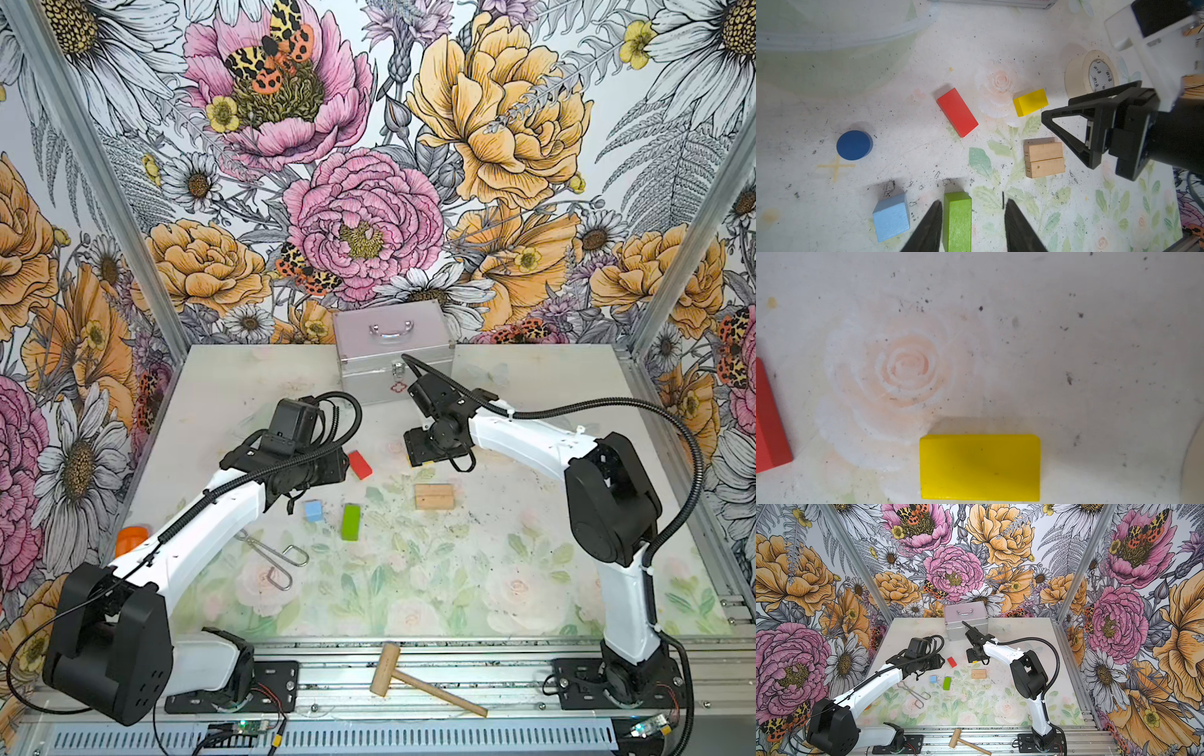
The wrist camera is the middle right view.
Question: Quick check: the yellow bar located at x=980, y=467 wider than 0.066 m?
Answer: no

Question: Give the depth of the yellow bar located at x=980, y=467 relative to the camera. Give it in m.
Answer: Estimated at 0.133 m.

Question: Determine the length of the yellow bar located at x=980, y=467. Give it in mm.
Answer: 60 mm.

